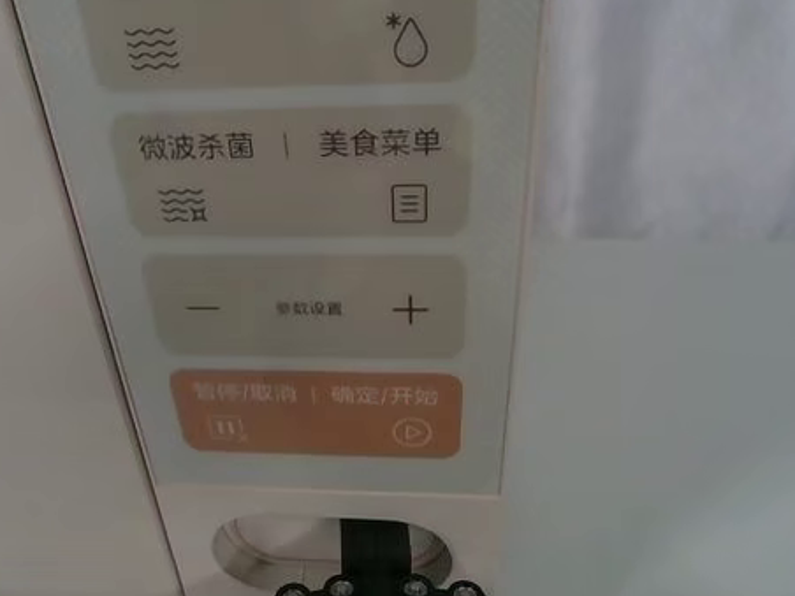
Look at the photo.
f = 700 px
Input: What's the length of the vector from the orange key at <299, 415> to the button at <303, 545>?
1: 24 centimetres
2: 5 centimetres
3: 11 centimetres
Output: 2
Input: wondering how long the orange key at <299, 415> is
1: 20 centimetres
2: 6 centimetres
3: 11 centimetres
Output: 2
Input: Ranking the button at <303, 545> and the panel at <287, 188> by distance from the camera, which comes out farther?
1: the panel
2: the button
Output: 2
